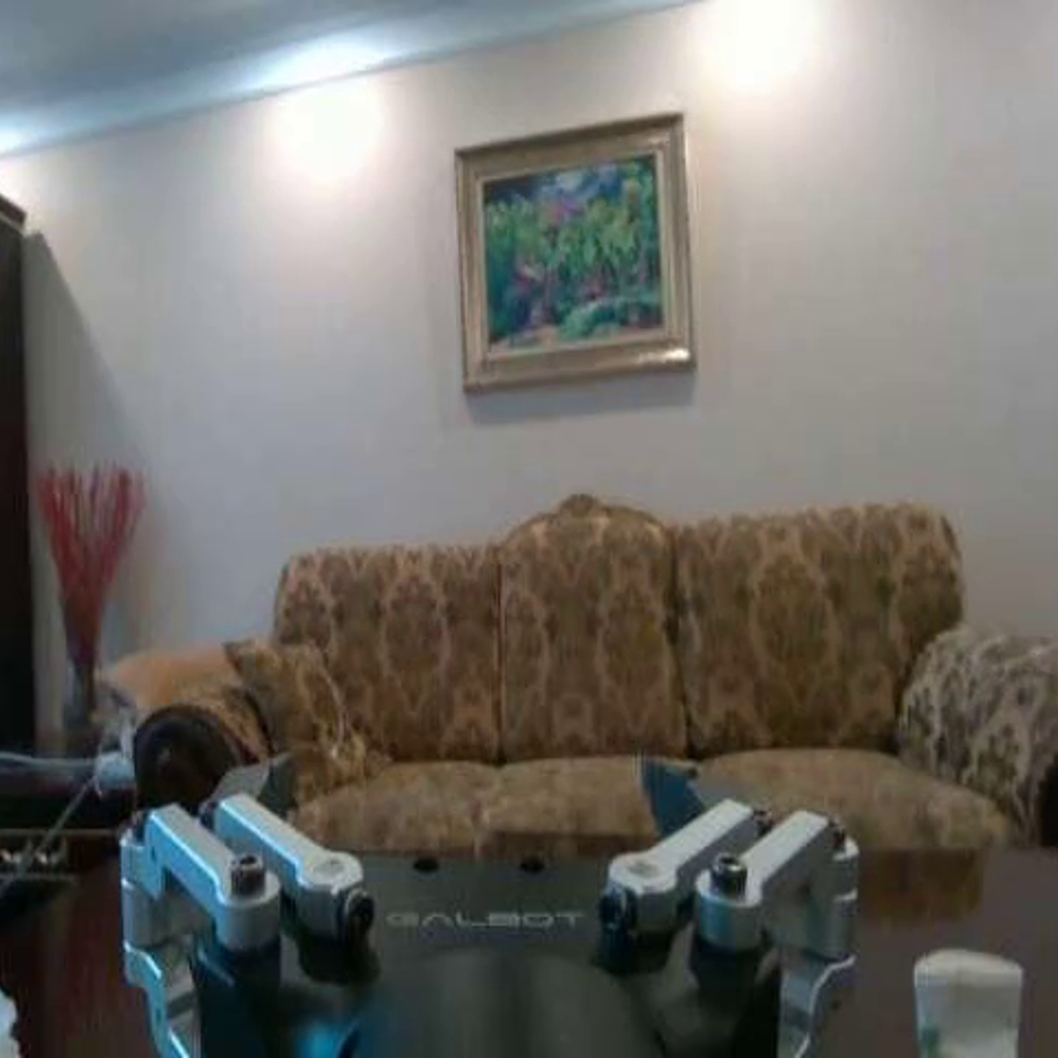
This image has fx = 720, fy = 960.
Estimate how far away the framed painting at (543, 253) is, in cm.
241.1
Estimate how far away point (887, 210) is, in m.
2.266
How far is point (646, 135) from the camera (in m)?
2.406
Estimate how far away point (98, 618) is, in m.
2.659
